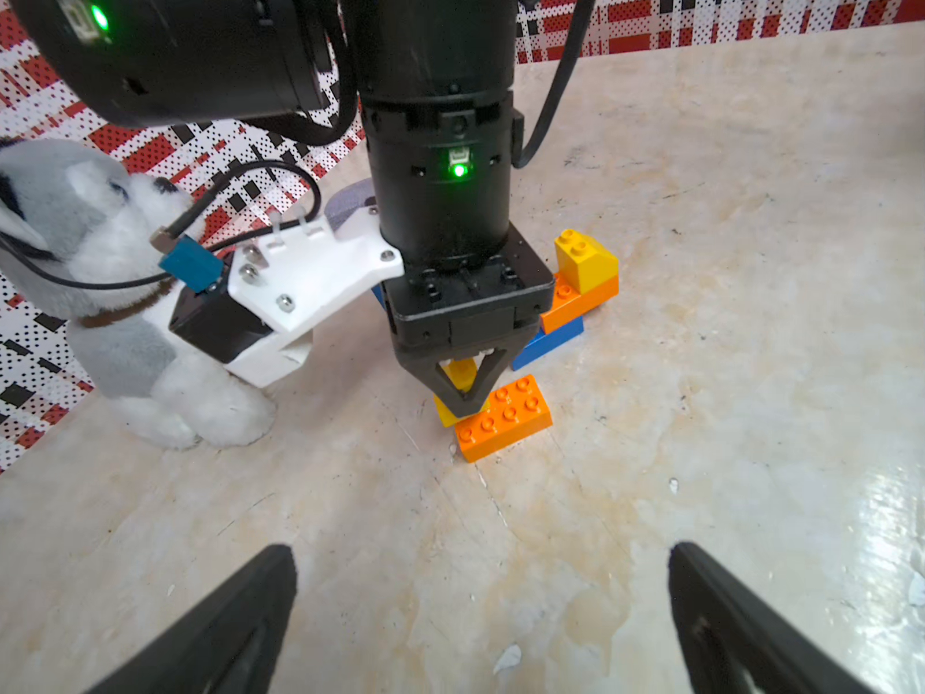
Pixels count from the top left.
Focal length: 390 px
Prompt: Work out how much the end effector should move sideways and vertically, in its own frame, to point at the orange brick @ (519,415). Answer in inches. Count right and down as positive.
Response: (1.1, 2.7)

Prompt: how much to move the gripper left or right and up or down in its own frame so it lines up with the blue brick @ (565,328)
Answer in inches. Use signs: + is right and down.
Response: (2.7, 1.5)

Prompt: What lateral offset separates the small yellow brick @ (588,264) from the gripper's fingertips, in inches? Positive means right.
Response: 3.0

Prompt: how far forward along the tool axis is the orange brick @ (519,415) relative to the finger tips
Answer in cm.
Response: 14.8

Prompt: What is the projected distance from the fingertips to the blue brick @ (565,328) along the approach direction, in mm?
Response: 207

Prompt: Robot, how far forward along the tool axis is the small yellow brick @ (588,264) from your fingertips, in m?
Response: 0.194

